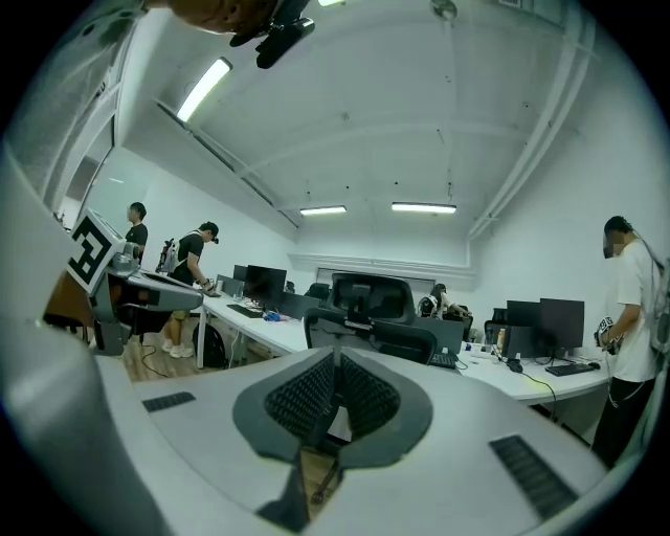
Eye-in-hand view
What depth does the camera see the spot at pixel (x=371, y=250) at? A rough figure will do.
4.3 m

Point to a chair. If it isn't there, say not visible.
(x=371, y=313)

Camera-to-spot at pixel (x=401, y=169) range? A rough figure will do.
2.6 m

